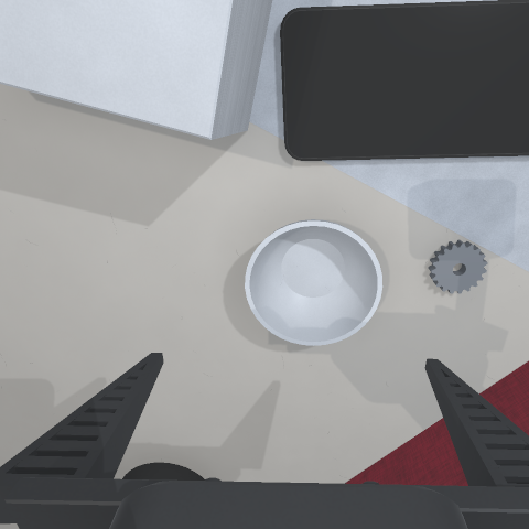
range to the phone at (429, 78) from gripper tips ... 0.17 metres
the gear at (466, 271) offset from the fingertips along pointing direction ... 0.11 metres
Image vertical correction to aim the gripper at point (229, 104) ... up
L/R offset from the gripper to point (115, 298) ... left 0.13 metres
tool tip to the bowl at (313, 282) along axis ... 0.11 metres
